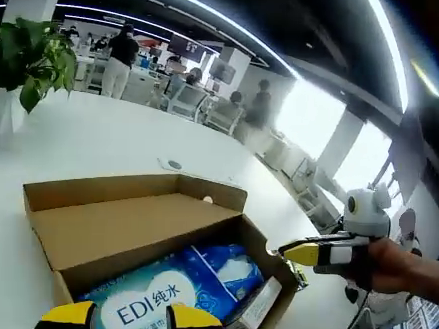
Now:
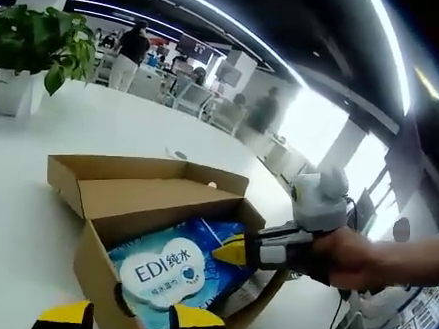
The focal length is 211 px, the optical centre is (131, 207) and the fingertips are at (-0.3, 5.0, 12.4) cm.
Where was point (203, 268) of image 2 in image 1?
[195, 303]
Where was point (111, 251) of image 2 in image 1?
[90, 293]
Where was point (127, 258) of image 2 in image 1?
[108, 299]
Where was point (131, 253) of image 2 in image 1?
[112, 293]
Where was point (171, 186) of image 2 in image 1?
[161, 205]
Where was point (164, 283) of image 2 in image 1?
[149, 324]
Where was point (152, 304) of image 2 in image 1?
out of view
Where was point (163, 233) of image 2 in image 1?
[148, 268]
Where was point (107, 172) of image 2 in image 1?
[89, 196]
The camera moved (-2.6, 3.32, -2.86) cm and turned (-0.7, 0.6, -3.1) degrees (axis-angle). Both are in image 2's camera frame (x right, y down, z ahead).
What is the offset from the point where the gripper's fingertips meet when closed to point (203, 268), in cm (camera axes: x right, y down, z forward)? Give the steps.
Match in image 1: (195, 303)
Lens distortion: too large to triangulate
Depth by eye ≈ 24.4 cm
Right of the camera ≈ 9.0 cm
Down from the camera ≈ 7.6 cm
Offset = (right, down, depth) − fingertips = (9.0, 7.6, 24.4) − (-0.3, 5.0, 12.4) = (9.3, 2.6, 12.0) cm
Between the fingers? no
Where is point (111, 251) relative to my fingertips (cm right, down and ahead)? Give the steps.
Match in image 1: (90, 293)
Lens distortion: too large to triangulate
Depth by eye ≈ 22.5 cm
Right of the camera = (x − centre x) × depth / focal length = (111 − 131) × 22.5 / 211 = -2.1 cm
Down from the camera = (y − centre y) × depth / focal length = (251 − 207) × 22.5 / 211 = 4.7 cm
Offset = (right, down, depth) − fingertips = (-2.1, 4.7, 22.5) − (-0.3, 5.0, 12.4) = (-1.8, -0.3, 10.1) cm
Between the fingers? no
